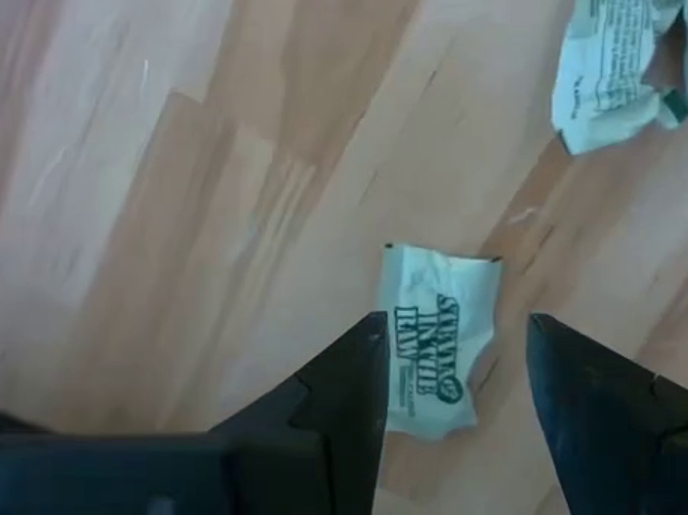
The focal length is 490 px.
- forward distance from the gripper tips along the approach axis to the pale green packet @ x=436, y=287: 0.023 metres
